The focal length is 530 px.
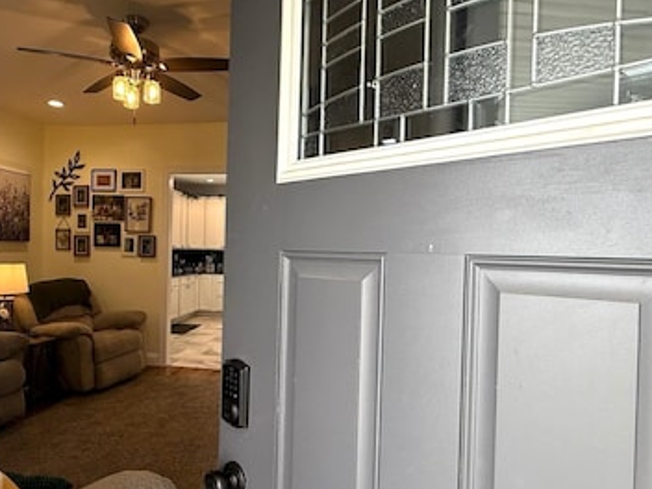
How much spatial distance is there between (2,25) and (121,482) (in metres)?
2.78

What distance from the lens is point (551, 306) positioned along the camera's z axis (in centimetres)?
63

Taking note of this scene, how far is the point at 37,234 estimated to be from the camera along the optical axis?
550 cm

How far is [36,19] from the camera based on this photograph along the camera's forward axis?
2912mm

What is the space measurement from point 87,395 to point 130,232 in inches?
71.7

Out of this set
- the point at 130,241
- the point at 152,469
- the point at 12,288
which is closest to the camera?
the point at 152,469

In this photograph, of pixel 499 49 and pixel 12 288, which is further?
pixel 12 288

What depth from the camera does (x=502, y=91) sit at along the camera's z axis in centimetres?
70

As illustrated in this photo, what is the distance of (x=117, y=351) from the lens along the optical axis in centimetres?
468

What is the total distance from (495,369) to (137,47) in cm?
271

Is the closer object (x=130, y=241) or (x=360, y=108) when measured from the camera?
(x=360, y=108)

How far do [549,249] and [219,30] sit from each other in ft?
9.91

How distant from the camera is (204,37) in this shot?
3312 millimetres

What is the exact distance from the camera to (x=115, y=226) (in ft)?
18.1

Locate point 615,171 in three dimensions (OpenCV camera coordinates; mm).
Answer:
(289, -73, 573)

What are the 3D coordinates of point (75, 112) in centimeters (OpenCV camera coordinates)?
(-247, -130, 499)

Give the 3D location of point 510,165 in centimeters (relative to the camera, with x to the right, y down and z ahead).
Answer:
(21, -9, 65)

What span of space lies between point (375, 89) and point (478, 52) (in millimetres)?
169

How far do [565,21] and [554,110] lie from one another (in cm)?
11

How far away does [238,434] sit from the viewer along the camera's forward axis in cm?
99

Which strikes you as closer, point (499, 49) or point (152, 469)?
point (499, 49)

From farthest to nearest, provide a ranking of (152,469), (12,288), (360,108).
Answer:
(12,288) → (152,469) → (360,108)

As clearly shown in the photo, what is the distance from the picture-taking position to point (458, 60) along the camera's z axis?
2.46ft
